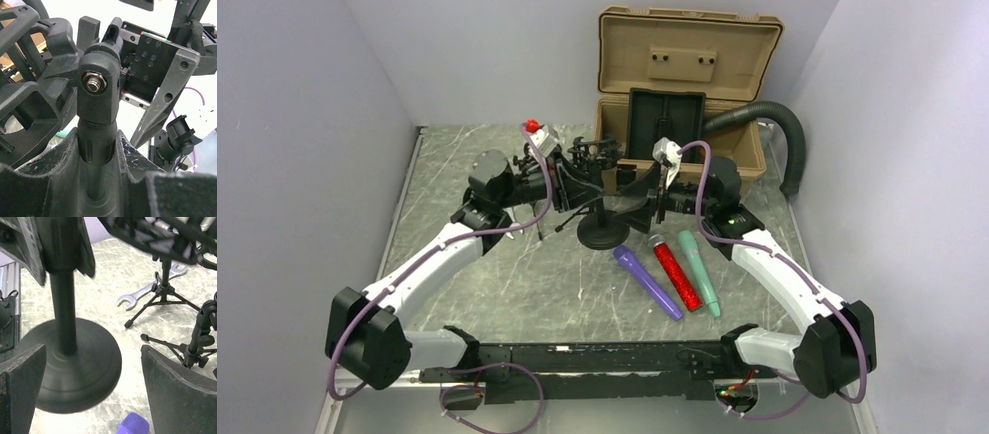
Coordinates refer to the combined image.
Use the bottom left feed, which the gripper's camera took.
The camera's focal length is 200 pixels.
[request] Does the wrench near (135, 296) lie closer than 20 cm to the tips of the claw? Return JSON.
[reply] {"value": false}
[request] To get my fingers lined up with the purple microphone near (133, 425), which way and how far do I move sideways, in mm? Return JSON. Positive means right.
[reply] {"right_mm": 60}
